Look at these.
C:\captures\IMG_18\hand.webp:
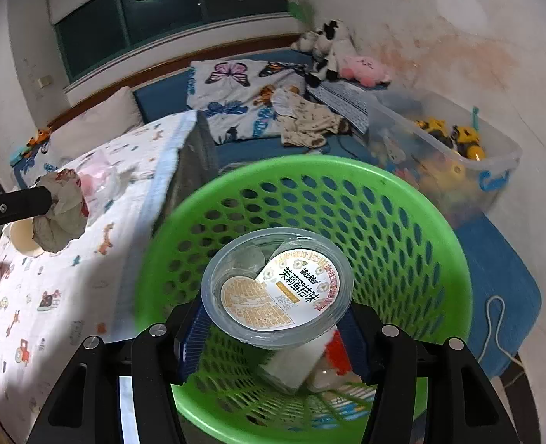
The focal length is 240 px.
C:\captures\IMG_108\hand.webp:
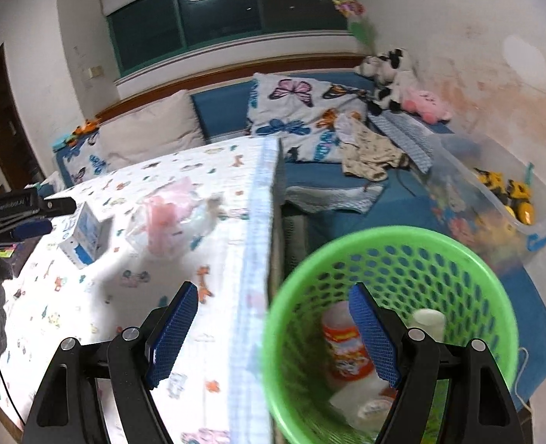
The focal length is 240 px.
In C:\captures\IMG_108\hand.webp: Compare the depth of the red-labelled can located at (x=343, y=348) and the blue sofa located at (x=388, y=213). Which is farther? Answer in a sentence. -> The blue sofa sits farther back.
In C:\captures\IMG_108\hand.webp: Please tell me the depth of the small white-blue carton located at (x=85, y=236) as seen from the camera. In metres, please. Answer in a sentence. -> That's 0.300 m.
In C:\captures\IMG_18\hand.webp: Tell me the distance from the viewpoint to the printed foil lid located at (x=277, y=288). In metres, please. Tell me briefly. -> 0.108 m.
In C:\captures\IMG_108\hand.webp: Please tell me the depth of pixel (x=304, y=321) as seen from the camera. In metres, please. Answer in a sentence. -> I'd say 0.248 m.
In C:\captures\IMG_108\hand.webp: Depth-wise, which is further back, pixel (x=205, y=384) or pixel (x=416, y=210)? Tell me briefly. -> Pixel (x=416, y=210), I'd say.
